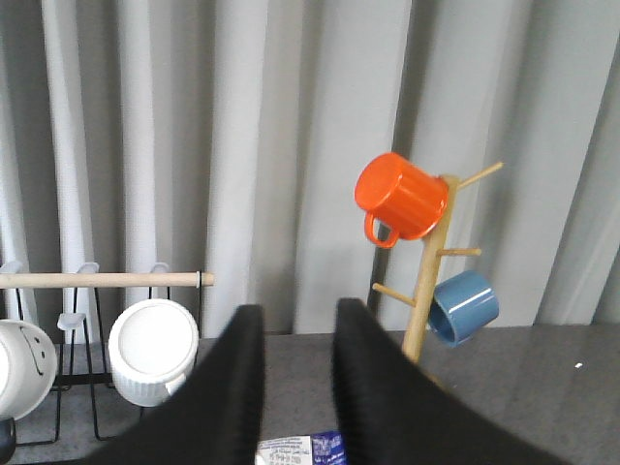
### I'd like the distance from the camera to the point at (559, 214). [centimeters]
Somewhere near 68.9 centimeters.

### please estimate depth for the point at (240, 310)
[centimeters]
About 10.8 centimeters.

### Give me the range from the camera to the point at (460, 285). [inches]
It's about 21.8 inches away.

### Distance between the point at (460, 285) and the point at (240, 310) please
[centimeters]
Roughly 48.8 centimeters in a straight line.

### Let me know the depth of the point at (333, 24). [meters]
0.554 meters, roughly.

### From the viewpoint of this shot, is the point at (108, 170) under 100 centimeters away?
yes

